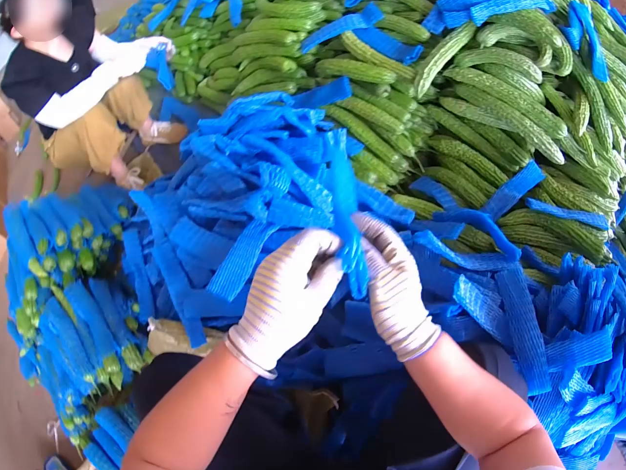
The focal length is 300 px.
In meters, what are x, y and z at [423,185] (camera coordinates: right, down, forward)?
(0.279, -0.129, 0.724)

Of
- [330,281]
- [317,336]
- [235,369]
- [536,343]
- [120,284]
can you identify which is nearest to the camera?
[235,369]

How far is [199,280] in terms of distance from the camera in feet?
2.030

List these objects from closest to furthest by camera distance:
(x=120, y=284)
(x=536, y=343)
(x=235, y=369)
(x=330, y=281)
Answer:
(x=235, y=369) → (x=330, y=281) → (x=536, y=343) → (x=120, y=284)

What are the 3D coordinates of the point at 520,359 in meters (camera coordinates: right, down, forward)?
(0.337, 0.205, 0.377)

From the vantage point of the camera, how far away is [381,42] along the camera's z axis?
640 millimetres

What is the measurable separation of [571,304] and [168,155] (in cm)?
129.7

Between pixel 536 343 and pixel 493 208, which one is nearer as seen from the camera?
pixel 536 343

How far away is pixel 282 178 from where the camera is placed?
0.551 m

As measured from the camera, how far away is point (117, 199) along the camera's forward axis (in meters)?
0.765

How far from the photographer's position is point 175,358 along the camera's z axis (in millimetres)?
375

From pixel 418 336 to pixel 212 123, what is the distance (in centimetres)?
58.2

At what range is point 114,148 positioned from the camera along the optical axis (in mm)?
779

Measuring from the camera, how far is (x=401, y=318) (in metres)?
0.281

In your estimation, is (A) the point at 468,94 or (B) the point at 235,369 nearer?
(B) the point at 235,369

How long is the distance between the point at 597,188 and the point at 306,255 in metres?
0.763

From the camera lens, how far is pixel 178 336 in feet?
1.937

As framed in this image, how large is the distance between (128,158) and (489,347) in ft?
4.433

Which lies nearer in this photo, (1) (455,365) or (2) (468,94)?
(1) (455,365)

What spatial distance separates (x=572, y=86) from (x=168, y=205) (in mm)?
1061

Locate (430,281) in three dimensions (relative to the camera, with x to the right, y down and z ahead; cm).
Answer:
(22.7, 8.9, 54.9)

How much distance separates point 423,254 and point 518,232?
0.866 feet

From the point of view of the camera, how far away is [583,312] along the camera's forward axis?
0.365 metres
